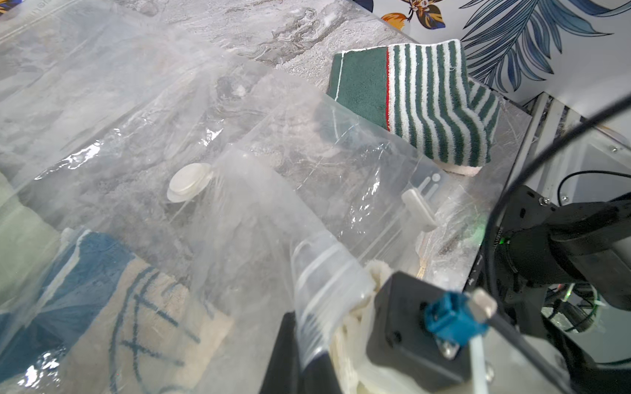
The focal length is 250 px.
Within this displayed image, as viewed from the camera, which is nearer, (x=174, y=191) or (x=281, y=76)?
(x=174, y=191)

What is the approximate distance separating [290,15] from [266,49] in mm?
93

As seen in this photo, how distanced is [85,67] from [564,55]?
2.446 feet

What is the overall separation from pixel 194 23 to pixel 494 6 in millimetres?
505

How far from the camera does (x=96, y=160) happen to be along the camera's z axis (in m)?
0.301

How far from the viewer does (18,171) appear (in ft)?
0.922

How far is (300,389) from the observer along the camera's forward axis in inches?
2.61

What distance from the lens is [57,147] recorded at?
29.8cm

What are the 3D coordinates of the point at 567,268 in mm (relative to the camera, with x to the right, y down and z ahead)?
(258, 69, 270)

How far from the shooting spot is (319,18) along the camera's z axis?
17.80 inches

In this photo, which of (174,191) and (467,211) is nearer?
(174,191)

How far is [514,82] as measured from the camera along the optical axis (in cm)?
48.5

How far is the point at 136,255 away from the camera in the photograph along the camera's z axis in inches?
10.61

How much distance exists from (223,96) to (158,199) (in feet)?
0.554

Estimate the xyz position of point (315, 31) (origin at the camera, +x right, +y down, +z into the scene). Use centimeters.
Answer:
(-0.2, -27.9, 43.9)

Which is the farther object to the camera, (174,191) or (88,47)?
(88,47)

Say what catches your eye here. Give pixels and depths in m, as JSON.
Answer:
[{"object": "vacuum bag", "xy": [221, 140], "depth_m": 0.339}]

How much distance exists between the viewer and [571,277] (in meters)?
0.272
